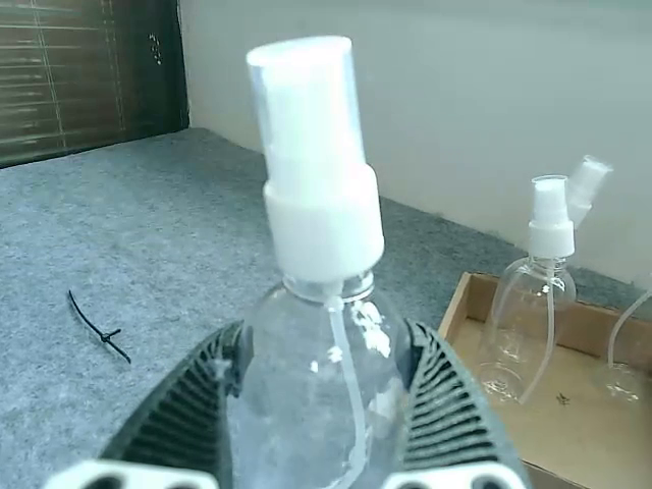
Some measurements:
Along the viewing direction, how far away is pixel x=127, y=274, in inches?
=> 15.5 in
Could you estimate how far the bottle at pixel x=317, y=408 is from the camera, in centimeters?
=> 10.4 cm
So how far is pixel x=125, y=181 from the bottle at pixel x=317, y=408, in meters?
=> 0.532 m
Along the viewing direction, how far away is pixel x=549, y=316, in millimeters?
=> 262 mm
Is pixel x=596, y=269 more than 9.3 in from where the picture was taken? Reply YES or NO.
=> YES
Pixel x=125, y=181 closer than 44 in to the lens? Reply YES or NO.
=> YES
